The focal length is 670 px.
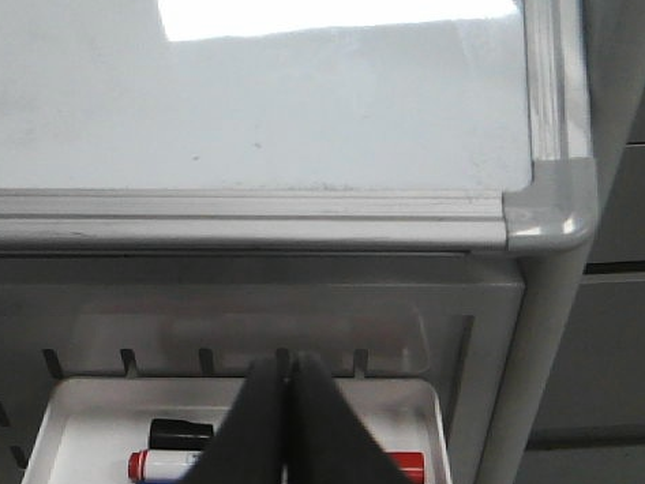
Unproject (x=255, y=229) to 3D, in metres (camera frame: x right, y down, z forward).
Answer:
(-0.023, -0.004, 0.227)

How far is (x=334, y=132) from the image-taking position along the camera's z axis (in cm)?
23.7

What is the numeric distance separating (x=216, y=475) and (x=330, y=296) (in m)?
0.220

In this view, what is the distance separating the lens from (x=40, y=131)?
0.775ft

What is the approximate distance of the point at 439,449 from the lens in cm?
33.9

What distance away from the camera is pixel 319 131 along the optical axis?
237 millimetres

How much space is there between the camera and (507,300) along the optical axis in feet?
0.986

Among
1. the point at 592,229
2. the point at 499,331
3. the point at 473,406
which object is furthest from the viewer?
the point at 473,406

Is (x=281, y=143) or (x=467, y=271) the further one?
(x=467, y=271)

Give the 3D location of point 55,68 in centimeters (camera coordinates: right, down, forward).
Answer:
(-9.8, -6.4, 24.1)

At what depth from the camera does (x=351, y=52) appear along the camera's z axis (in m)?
0.243

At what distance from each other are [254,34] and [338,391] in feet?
0.584

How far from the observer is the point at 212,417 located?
0.354 metres

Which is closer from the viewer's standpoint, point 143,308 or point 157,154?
point 157,154

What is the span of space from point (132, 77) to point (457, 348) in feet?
0.662

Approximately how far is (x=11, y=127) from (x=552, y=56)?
19.4 centimetres

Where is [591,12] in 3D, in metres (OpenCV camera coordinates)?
(0.093, -0.079, 0.236)

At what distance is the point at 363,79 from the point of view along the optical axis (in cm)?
24.1

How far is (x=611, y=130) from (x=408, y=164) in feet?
0.239

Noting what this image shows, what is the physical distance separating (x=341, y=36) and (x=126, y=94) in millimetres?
82

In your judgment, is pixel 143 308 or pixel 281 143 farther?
pixel 143 308

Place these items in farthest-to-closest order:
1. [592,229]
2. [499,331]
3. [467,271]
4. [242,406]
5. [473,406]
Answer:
[473,406]
[499,331]
[467,271]
[592,229]
[242,406]

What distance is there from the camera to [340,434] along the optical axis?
3.41 inches
